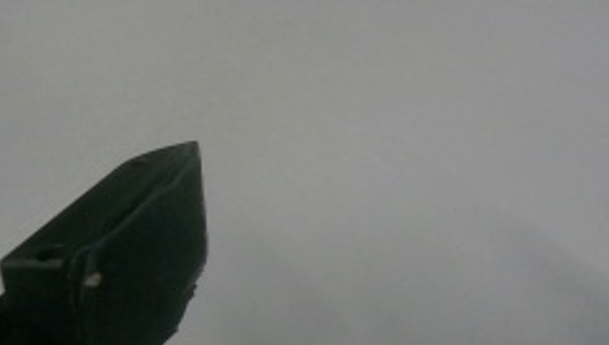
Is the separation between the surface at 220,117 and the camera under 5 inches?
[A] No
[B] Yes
A
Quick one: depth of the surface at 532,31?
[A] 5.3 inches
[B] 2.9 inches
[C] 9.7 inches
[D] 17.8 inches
C
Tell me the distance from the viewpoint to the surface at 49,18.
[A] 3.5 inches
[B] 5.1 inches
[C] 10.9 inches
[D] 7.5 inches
C
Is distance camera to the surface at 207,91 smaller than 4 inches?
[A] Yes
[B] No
B
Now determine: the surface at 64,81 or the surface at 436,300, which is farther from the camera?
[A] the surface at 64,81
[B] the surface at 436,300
A
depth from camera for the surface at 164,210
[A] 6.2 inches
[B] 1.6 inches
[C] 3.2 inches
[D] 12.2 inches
C
